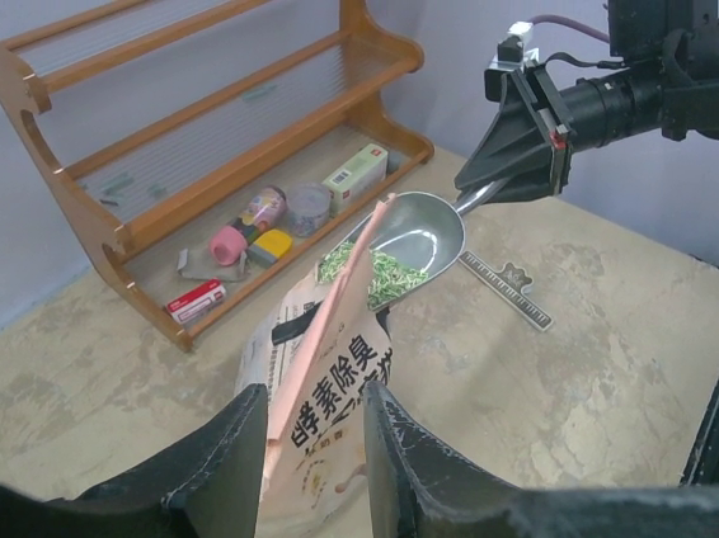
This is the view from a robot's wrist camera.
Starting from the bag at 319,345, which way in the image do you go to reach the silver scoop at 421,231: up or down?
up

Would the gripper have to move left to line up with the silver scoop at 421,231? Return a boolean.
false

